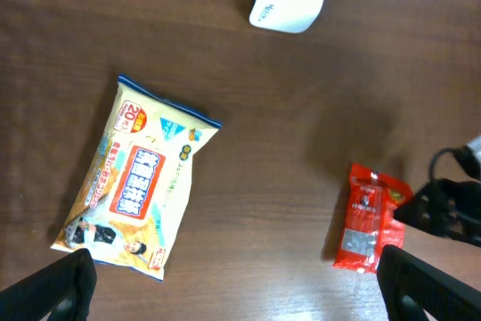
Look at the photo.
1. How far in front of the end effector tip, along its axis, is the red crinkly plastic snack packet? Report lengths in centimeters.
27.6 centimetres
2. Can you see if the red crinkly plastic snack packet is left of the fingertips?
no
